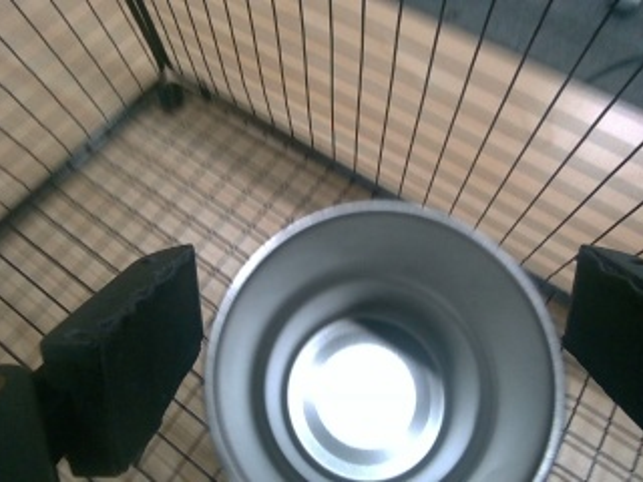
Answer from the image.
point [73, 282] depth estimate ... 20.4 cm
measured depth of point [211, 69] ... 22.4 cm
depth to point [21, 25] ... 18.2 cm
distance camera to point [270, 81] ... 20.1 cm
